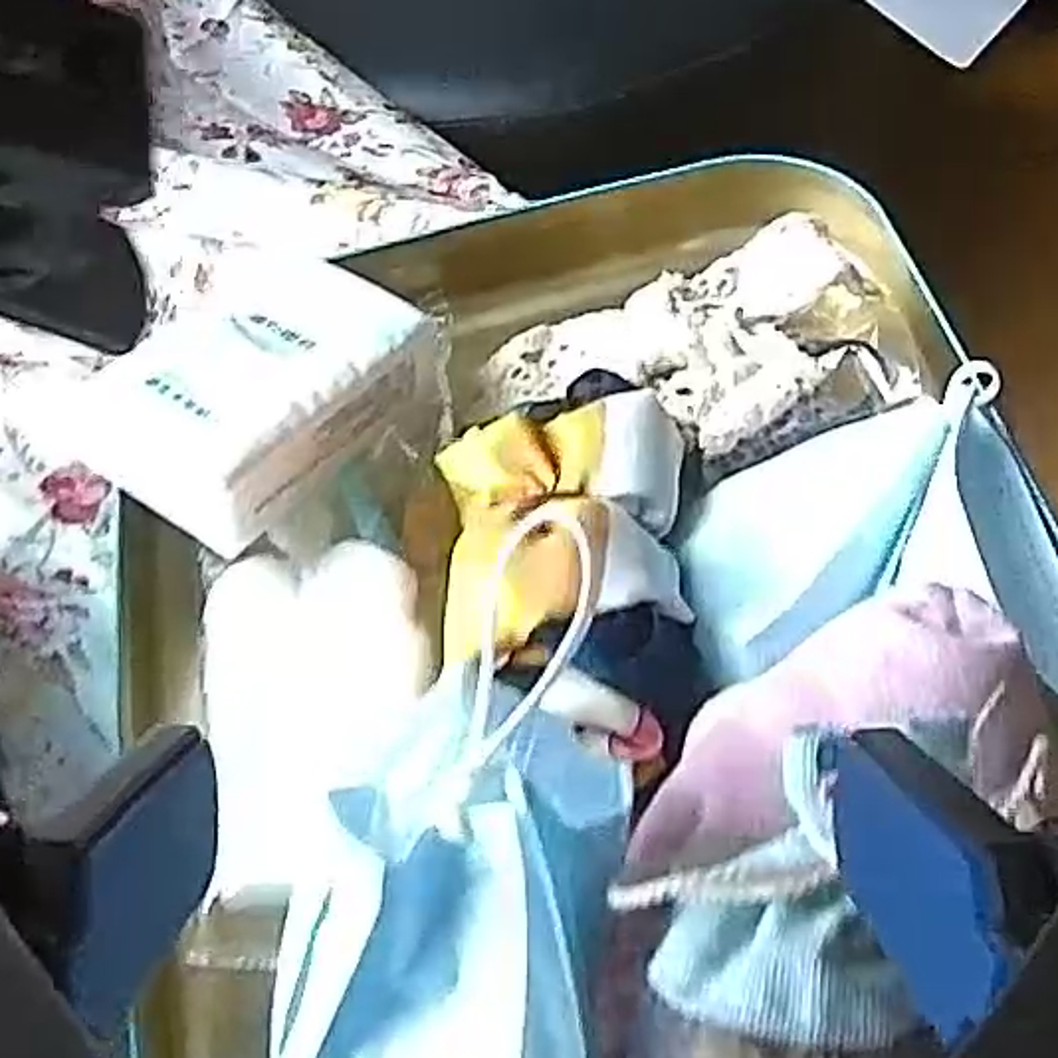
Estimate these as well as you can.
What depth does the camera see the white tissue pack at?
32.9 cm

